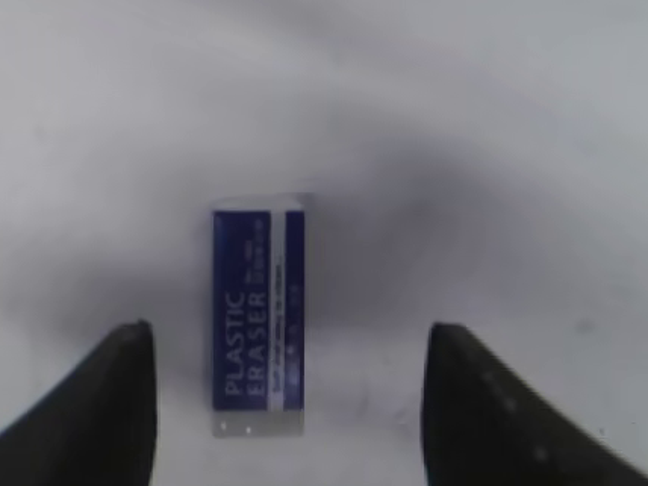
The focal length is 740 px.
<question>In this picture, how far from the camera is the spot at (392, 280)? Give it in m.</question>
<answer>0.171 m.</answer>
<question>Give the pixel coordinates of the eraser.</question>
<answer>(261, 312)</answer>
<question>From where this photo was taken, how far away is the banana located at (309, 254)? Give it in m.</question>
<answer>There isn't a banana in this view.</answer>
